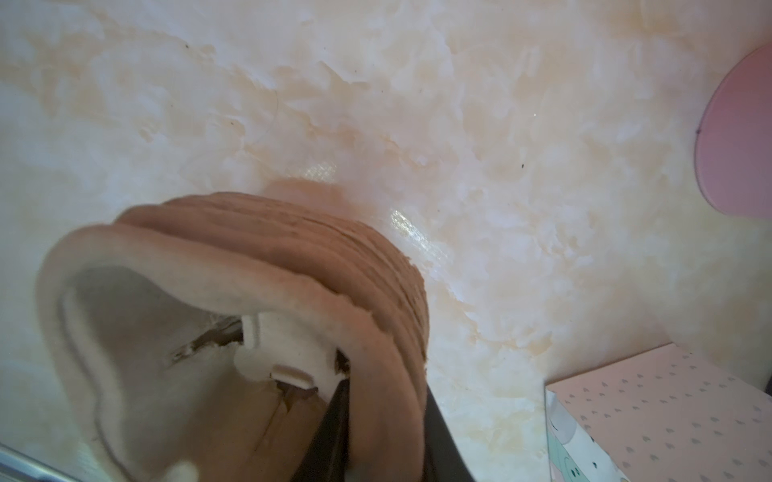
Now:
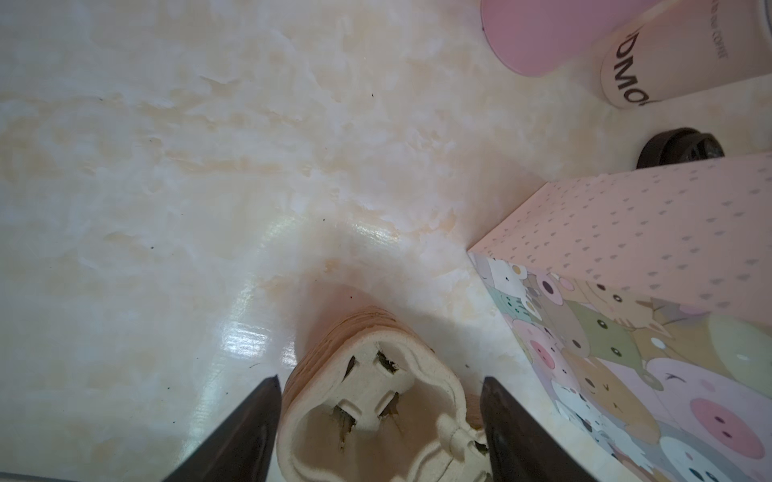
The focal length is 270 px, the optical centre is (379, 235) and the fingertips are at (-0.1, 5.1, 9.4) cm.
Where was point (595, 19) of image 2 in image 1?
out of view
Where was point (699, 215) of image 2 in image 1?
out of view
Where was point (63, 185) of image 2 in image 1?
[109, 141]
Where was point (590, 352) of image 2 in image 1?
out of view
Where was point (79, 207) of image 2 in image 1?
[121, 175]
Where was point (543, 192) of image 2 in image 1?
[664, 355]
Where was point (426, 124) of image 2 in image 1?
[569, 225]
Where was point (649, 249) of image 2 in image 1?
out of view
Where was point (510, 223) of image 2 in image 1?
[611, 378]
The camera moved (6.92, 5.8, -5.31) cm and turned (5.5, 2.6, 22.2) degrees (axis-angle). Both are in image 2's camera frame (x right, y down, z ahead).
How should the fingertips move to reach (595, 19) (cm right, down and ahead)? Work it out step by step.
In image 1: out of view, so can't triangulate
Depth by eye ≈ 18.9 cm
Right of the camera ≈ 15.2 cm
Down from the camera ≈ -14.2 cm
Offset = (right, down, depth) - fingertips = (15.2, -14.2, 18.9) - (-0.1, 5.1, 9.4) = (15.3, -19.3, 9.5) cm
Would closing now pinch that exact spot? no
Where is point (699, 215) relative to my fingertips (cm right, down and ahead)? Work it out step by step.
In image 1: out of view, so can't triangulate
Depth by eye ≈ 12.9 cm
Right of the camera = (x - centre x) · depth / focal length = (699 - 379) · 12.9 / 270 = 15.3 cm
Down from the camera = (y - centre y) · depth / focal length = (215 - 235) · 12.9 / 270 = -1.0 cm
Offset = (right, down, depth) - fingertips = (15.3, -1.0, 12.9) - (-0.1, 5.1, 9.4) = (15.4, -6.1, 3.5) cm
Would closing now pinch that exact spot? no
